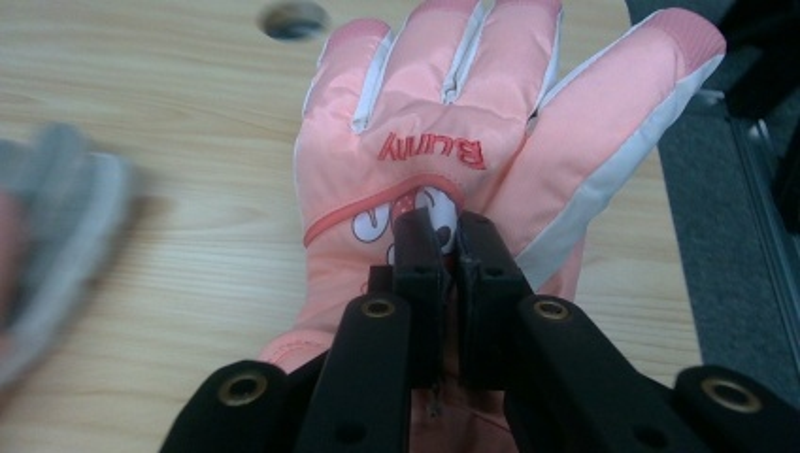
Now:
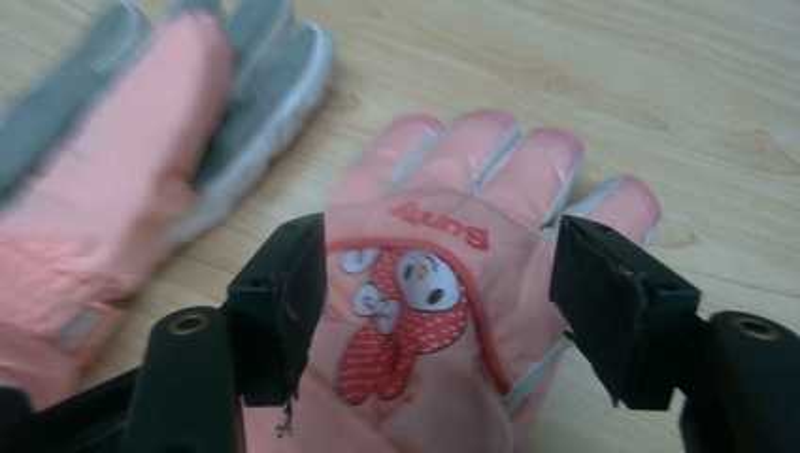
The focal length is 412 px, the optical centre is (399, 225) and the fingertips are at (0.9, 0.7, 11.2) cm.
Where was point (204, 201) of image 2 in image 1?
[22, 339]
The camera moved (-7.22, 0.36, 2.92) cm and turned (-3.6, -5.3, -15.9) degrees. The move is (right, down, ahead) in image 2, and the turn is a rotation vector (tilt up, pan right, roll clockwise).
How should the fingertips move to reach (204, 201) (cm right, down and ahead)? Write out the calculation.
Same point in image 1: (22, 339)
Lens distortion: small
Corrected for the turn = (22, 339) rotated by (3.6, 5.3, 15.9) degrees = (77, 211)
Parallax in x = 77 - 204 = -127 px
Pixels from centre = 77 - 399 = -322 px
Depth = (focal length * move right - pixels from centre * move ahead) / parallax = (412 * (-7.22) - (-322) * 2.92) / (-127) = (-2974.64 - (-940.24)) / (-127) = -2034.4 / (-127) = 16.0 cm
Right of the camera = (x - centre x) * depth / focal length = (204 - 399) * 16.0 / 412 = -7.6 cm
Down from the camera = (y - centre y) * depth / focal length = (201 - 225) * 16.0 / 412 = -0.9 cm
From the fingertips = (right, down, depth) - fingertips = (-7.6, -0.9, 16.0) - (0.9, 0.7, 11.2) = (-8.5, -1.6, 4.8) cm
Between the fingers? no
